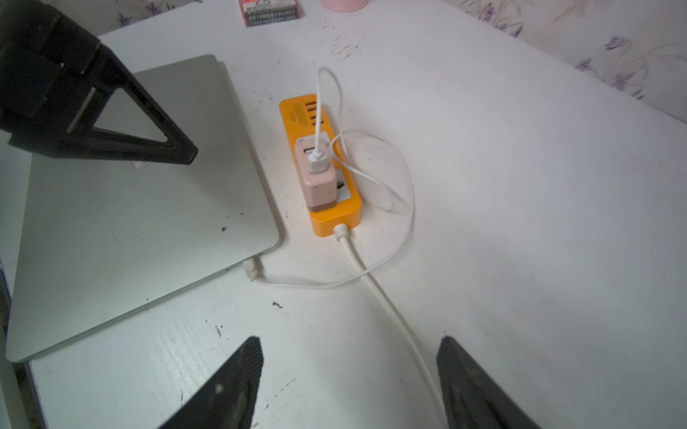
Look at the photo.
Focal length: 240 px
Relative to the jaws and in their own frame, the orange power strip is 2.2 inches to the left, 2.6 inches up and 9.7 inches forward.
